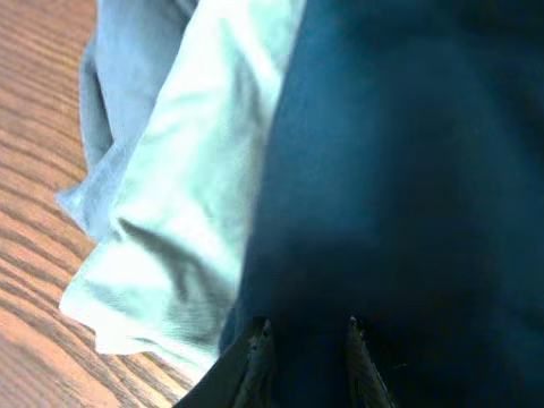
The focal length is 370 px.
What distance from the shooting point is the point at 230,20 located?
0.113 metres

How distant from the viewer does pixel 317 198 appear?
112 millimetres

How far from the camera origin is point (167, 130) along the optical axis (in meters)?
0.114

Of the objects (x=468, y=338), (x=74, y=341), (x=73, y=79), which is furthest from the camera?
(x=73, y=79)

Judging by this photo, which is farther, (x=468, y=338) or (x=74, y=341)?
(x=74, y=341)

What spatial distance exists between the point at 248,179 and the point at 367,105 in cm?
4.5

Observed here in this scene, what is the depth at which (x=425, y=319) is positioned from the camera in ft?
0.333

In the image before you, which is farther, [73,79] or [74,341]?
[73,79]

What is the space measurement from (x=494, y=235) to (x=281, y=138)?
0.234 feet

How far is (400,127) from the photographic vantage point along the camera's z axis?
0.370 feet

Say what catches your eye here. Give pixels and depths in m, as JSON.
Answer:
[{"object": "pale cloth", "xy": [177, 194], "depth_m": 0.111}, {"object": "navy fabric", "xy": [466, 170], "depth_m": 0.108}]

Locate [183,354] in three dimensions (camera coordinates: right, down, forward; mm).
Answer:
(-26, 45, 112)

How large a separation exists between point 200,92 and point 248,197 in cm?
3.5

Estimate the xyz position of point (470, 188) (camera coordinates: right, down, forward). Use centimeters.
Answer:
(6.1, -0.5, 10.7)

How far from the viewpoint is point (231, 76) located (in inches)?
4.44

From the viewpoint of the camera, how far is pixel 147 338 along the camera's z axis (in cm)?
11.1

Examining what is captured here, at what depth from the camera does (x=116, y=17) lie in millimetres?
157

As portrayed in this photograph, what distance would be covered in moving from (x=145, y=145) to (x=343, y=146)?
0.198 ft
